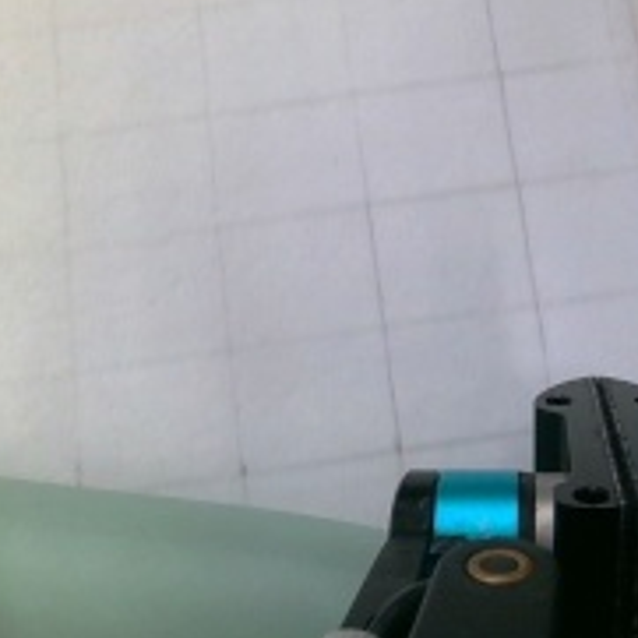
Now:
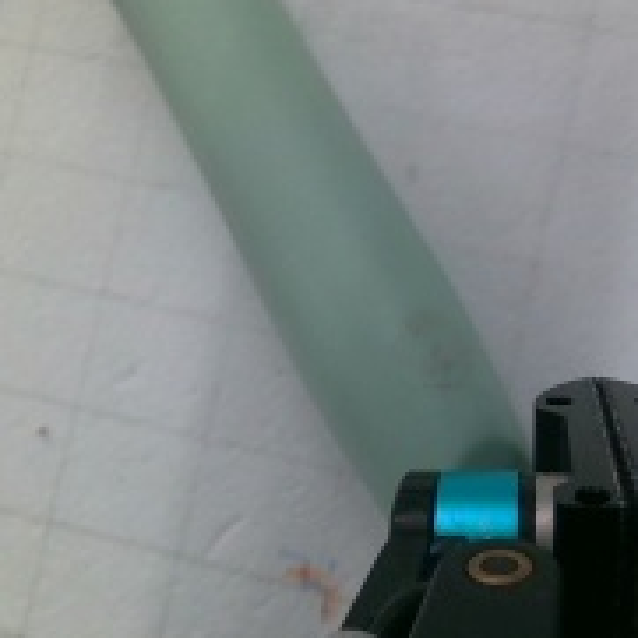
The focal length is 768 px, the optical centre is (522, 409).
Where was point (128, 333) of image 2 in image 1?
out of view
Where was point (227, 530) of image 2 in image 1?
out of view
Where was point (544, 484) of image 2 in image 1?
on the gripper
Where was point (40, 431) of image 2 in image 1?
out of view
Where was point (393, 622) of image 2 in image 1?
on the gripper
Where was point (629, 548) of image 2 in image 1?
on the gripper
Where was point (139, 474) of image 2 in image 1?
out of view
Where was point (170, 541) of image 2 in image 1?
out of view
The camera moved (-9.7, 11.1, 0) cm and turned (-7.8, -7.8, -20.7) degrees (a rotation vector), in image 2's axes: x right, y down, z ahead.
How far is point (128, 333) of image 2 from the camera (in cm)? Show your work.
In image 1: out of view, so can't triangulate
Depth ≈ 12.9 cm
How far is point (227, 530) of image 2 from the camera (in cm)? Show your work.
In image 1: out of view, so can't triangulate
Depth ≈ 12.5 cm
